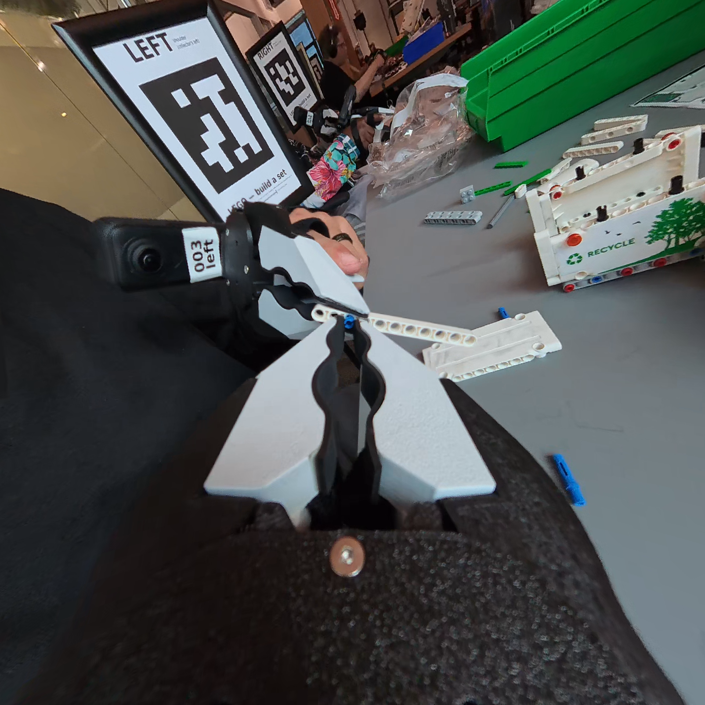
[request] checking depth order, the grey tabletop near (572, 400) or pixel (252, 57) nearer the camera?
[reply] the grey tabletop near (572, 400)
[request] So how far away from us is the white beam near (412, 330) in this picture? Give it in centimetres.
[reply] 17.0cm
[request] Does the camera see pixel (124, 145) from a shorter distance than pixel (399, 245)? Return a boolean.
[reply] false
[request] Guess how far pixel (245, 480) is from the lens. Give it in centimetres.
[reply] 6.6cm
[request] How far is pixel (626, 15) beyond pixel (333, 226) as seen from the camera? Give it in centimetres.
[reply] 8.8cm
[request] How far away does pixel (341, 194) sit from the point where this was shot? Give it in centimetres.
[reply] 92.6cm
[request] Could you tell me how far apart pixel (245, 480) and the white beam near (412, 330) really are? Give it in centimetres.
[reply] 12.7cm
